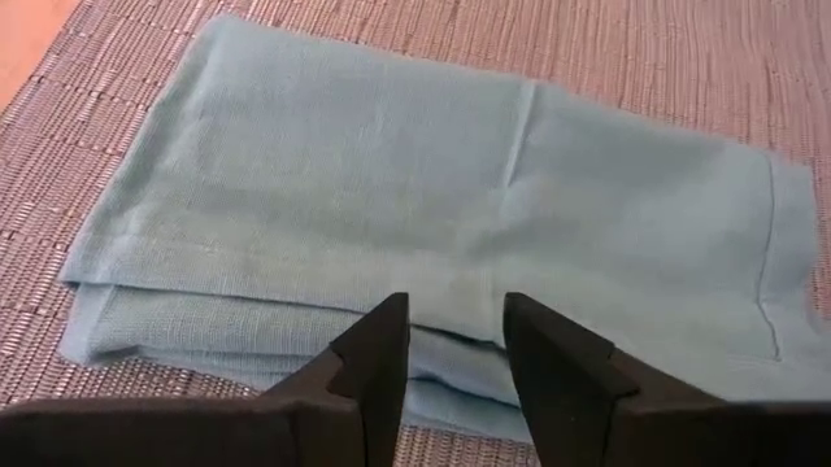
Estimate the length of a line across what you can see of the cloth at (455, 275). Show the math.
True span ≈ 12.5 cm
Endpoints: (429, 425), (492, 73)
Span in the image = sqrt((492 - 429)^2 + (425 - 73)^2) = 358 px
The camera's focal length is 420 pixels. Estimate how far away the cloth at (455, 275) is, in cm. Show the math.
Distance from the camera = focal length * true span / span in the image = 420 * 12.5 / 358 = 14.7 cm
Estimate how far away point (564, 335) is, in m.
0.079
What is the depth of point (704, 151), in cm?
16.1
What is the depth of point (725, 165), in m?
0.161
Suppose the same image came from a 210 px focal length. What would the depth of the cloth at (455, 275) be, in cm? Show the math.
Distance from the camera = focal length * true span / span in the image = 210 * 12.5 / 358 = 7.3 cm
